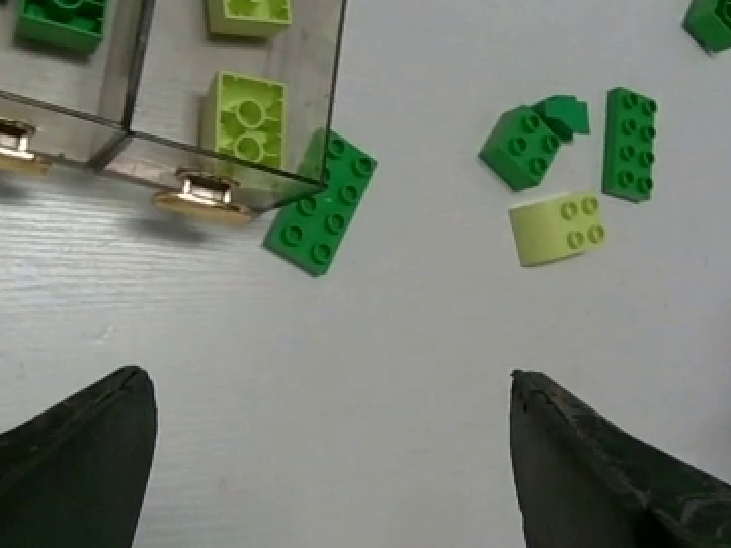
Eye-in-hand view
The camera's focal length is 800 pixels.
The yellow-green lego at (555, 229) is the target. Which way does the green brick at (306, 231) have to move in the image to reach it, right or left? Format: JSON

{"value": "right"}

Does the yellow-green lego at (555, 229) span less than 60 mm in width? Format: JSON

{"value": true}

